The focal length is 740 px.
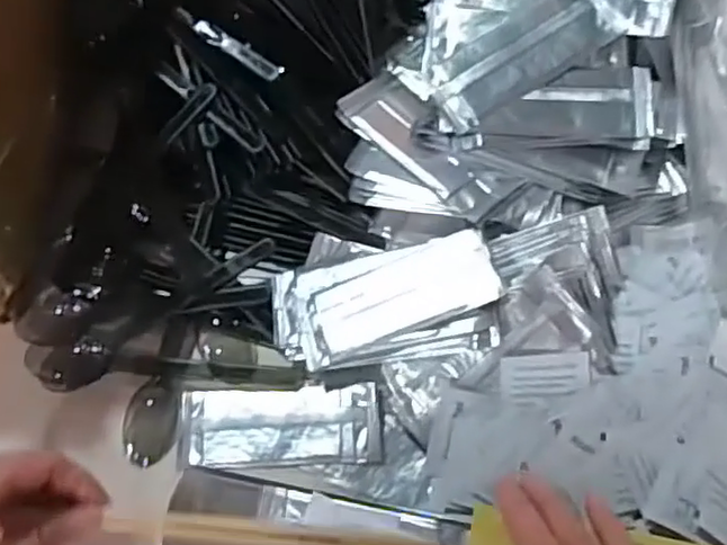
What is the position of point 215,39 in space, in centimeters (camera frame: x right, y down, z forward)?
(-9.7, -15.3, 48.3)

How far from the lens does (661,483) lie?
412 mm

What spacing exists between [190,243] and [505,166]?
0.670ft

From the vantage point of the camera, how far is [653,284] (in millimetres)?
445

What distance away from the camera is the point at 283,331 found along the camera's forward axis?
1.478 feet

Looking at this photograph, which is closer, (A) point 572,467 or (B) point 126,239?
(A) point 572,467

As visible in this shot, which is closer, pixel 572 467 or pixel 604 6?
pixel 572 467

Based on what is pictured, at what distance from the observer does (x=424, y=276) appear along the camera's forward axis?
0.441 m

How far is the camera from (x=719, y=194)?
47.2 centimetres

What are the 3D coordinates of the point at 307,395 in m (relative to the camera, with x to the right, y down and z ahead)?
(-0.034, 0.076, 0.452)

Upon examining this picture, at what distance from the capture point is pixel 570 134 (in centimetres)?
44.0

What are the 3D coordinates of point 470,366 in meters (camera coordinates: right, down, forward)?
(0.062, 0.054, 0.426)

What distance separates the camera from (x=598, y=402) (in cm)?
41.3

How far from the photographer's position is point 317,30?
49.5 cm

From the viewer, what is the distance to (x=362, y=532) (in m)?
0.397

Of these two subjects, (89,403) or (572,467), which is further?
(89,403)

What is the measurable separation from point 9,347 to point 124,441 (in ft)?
0.315

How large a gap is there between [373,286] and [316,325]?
0.137ft

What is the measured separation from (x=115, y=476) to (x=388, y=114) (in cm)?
28.3

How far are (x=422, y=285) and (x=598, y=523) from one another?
0.526 feet

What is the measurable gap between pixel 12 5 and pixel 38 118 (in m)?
0.066
